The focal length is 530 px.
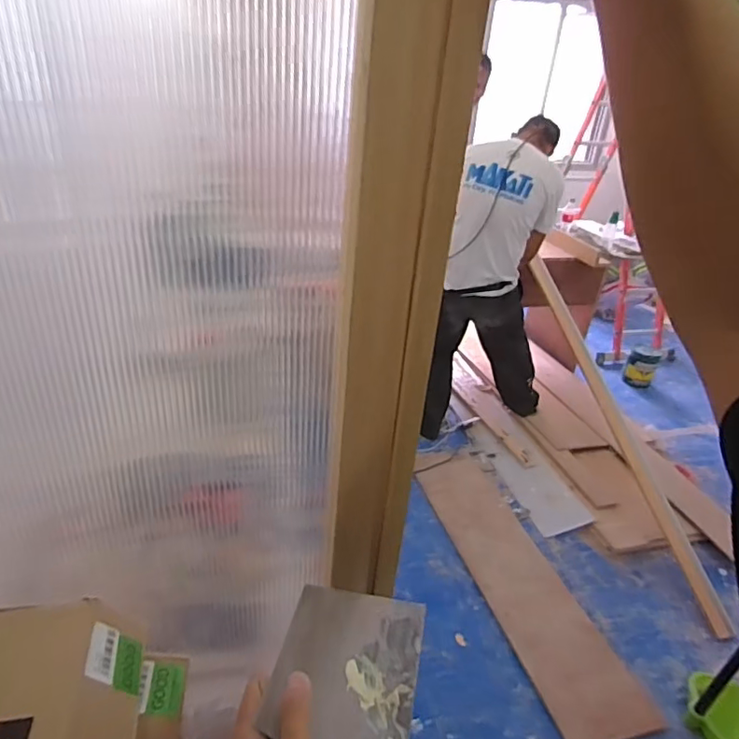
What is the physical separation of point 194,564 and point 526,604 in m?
1.561

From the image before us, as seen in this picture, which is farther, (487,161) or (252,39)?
(487,161)

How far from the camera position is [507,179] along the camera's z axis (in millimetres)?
2141

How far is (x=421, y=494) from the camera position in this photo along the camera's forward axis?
2.462 meters

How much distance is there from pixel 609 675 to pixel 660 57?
193.5 centimetres

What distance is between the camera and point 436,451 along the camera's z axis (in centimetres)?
287.4

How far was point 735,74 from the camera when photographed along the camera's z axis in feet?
0.786

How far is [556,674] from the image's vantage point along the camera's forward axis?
1.877 m

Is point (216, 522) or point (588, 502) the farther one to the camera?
point (588, 502)

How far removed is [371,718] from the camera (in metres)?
0.368

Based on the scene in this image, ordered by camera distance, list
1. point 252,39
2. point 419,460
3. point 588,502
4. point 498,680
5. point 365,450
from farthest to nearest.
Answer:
point 419,460
point 588,502
point 498,680
point 252,39
point 365,450

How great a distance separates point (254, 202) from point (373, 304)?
3.897ft

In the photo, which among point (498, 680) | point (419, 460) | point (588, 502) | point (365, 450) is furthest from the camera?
point (419, 460)

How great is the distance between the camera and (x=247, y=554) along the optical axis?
960 millimetres

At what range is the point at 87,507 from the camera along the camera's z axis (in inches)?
33.95

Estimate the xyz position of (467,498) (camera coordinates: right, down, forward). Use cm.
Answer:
(42.7, 57.3, 241.0)

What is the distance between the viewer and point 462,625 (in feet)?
6.221

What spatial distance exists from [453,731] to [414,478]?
1063 mm

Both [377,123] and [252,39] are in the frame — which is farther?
[252,39]

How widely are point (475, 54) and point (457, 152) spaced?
0.061 meters

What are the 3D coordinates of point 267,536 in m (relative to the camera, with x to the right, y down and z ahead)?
(-0.194, 0.312, 0.997)

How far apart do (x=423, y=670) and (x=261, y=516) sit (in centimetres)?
107.0

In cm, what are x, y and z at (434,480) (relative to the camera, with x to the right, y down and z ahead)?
(29.4, 50.9, 249.3)
